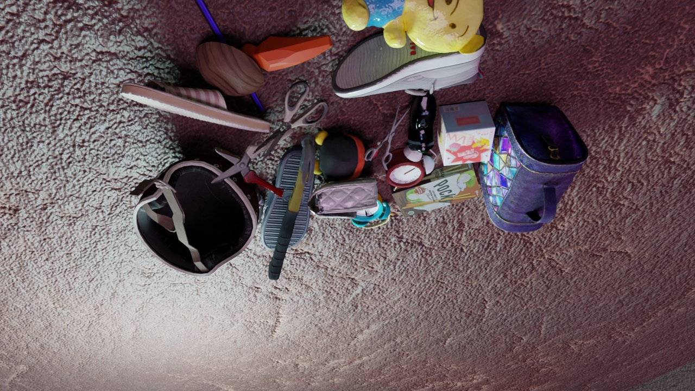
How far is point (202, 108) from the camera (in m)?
0.83
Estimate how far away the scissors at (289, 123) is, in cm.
91.8
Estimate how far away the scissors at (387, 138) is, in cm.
97.2
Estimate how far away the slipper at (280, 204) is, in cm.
109.4
